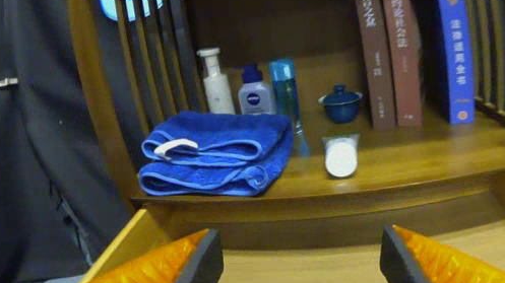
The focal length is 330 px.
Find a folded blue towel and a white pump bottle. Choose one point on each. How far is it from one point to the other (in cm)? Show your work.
Folded blue towel: pixel (217, 153), depth ≈ 38.4 cm
White pump bottle: pixel (214, 81), depth ≈ 54.8 cm
Offset across the image ≈ 12.1 cm
Depth offset = 54.8 - 38.4 = 16.4 cm
Straight-line distance = √(offset across the image² + depth offset²) = √(12.1² + 16.4²) = 20.4 cm
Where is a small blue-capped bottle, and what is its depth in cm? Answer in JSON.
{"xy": [255, 92], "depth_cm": 57.1}
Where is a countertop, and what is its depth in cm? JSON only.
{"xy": [426, 155], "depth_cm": 39.5}
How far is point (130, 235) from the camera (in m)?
0.33
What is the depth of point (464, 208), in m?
0.43
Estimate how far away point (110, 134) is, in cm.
36.6
